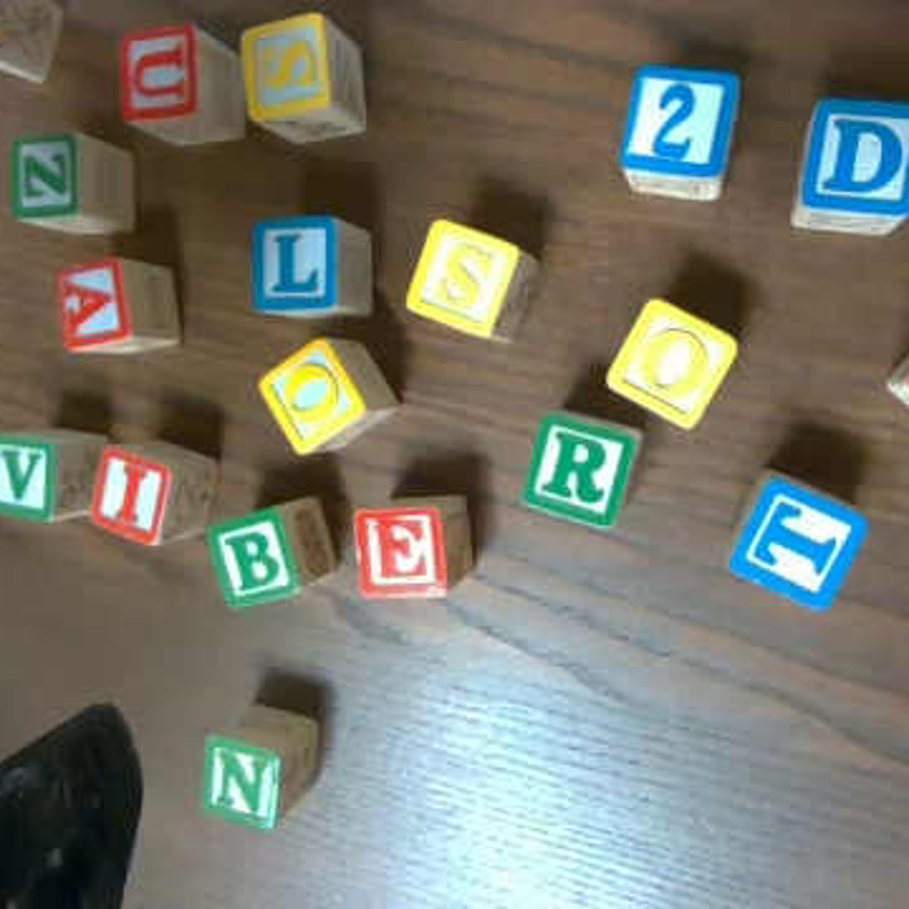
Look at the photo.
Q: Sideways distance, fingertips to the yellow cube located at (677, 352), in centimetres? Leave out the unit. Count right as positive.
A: 5.1
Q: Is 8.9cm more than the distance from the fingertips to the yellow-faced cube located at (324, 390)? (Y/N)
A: N
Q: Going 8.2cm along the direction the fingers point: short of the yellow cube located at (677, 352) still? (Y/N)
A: Y
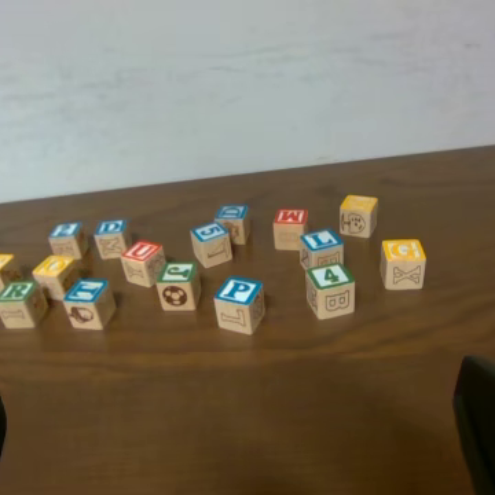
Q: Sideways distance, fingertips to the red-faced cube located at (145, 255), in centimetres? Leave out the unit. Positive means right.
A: -6.7
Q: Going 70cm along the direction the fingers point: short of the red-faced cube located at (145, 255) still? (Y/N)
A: N
